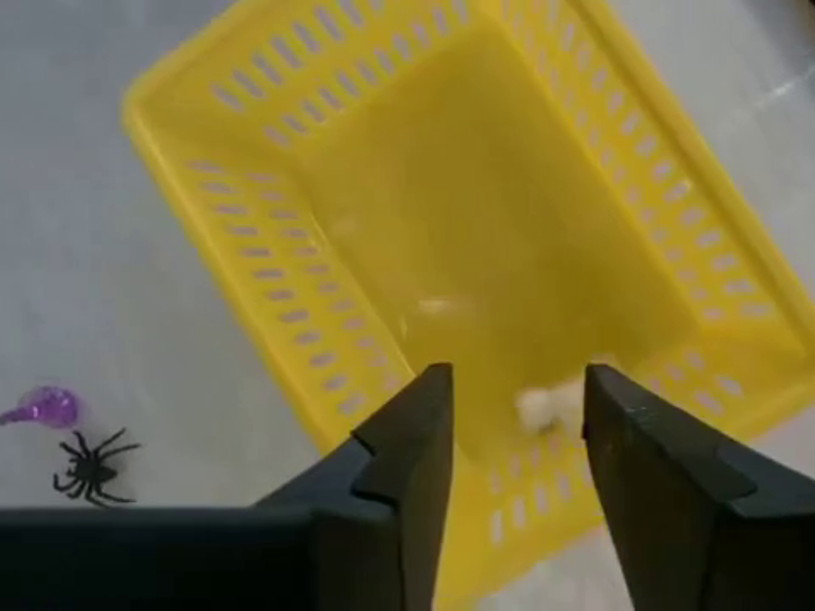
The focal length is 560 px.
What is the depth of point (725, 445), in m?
0.074
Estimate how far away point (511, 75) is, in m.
0.179
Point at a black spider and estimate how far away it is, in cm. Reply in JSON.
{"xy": [94, 467], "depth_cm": 20.4}
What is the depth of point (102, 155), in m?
0.205
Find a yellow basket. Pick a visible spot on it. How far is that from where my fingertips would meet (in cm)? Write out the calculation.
Where the fingertips would meet: at (531, 397), depth ≈ 10.9 cm
Yellow basket: at (500, 240), depth ≈ 18.3 cm
Ahead = object depth − fingertip depth = 18.3 − 10.9 = 7.4 cm
Right of the fingertips ≈ -0.3 cm
Down from the fingertips ≈ -3.9 cm
Distance = √(ahead² + right² + down²) = √(7.4² + (-0.3)² + (-3.9)²) = 8.4 cm
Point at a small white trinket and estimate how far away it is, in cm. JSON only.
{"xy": [545, 404], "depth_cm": 17.3}
